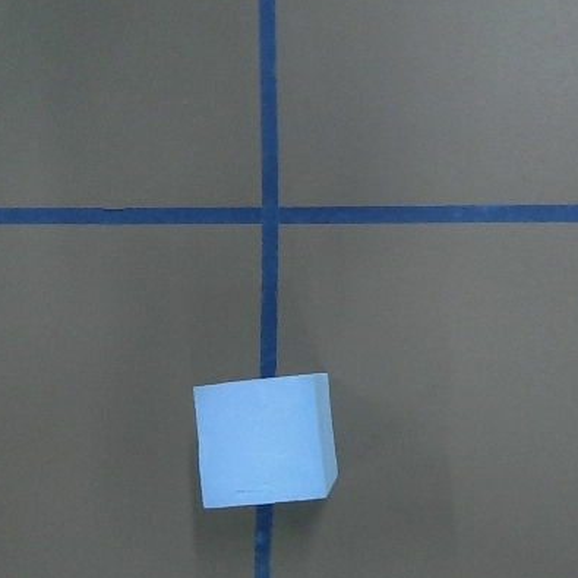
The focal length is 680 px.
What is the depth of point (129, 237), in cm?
40.7
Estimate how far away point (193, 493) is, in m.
0.399
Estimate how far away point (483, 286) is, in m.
0.387
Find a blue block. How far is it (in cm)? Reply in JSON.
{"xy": [264, 429], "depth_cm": 33.3}
